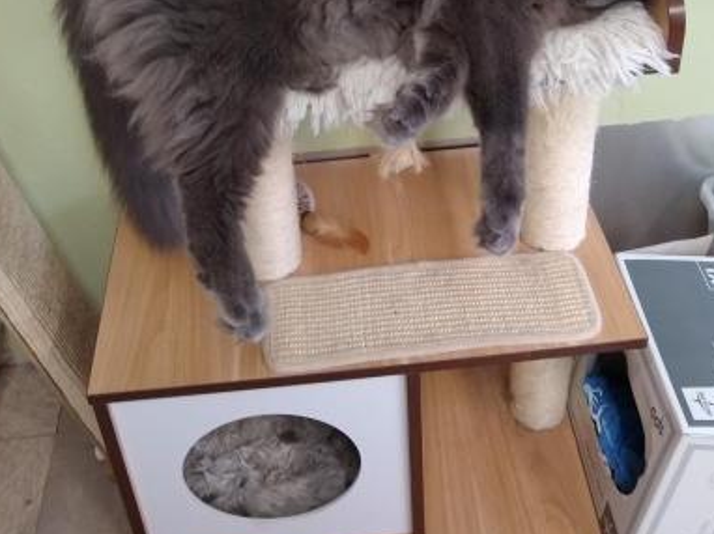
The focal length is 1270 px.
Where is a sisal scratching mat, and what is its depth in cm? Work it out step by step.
Pixel: (428, 309)
Opposite edges: (271, 327), (593, 294)
Span in the image = sqrt((593 - 271)**2 + (327 - 294)**2) = 324 px
Physical span ~ 32.8 cm
Distance = focal length * physical span / span in the image = 1270 * 32.8 / 324 = 128.6 cm
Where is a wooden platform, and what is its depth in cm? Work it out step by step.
Pixel: (393, 226)
Opposite edges: (101, 327), (599, 226)
Span in the image = sqrt((599 - 101)**2 + (327 - 226)**2) = 508 px
Physical span ~ 53.9 cm
Distance = focal length * physical span / span in the image = 1270 * 53.9 / 508 = 134.8 cm
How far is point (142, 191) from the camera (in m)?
1.261
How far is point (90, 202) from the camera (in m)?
1.555
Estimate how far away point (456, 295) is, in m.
1.296
